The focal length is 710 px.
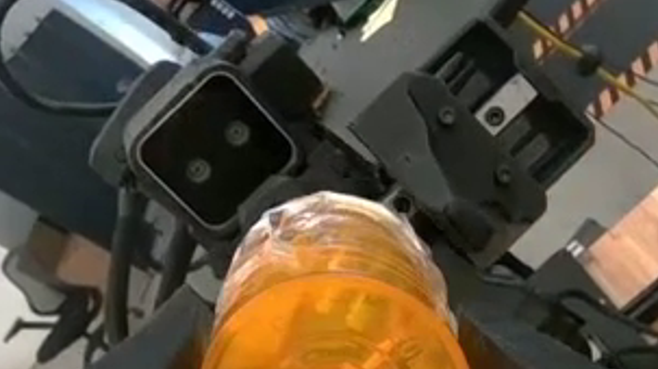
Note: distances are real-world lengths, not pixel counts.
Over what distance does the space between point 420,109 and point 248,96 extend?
0.217 feet

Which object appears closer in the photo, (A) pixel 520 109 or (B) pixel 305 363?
(B) pixel 305 363

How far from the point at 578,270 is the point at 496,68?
559 millimetres

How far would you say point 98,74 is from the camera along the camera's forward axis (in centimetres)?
491.2

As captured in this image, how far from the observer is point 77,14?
15.947 feet

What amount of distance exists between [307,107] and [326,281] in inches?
6.51

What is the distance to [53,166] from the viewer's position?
4.426m

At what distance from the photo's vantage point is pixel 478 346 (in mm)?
97

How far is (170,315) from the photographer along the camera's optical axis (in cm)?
9.7

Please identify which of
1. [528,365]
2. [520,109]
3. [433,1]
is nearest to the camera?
[528,365]

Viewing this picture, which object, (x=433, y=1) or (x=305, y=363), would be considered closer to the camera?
(x=305, y=363)

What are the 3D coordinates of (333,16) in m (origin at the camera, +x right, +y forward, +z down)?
(0.005, 1.424, -0.335)

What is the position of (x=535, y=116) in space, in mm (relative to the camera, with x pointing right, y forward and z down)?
(67, 239, -22)

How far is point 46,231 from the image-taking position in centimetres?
441.6

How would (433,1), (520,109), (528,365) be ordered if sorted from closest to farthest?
(528,365) → (520,109) → (433,1)

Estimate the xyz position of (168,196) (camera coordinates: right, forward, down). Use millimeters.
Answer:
(-55, 237, 4)

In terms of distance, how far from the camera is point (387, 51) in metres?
1.154

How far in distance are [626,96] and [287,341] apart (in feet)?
7.741

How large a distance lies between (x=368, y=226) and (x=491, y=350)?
0.028 m

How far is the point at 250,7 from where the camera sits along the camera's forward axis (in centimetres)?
128.3

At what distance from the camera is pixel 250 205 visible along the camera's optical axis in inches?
9.36
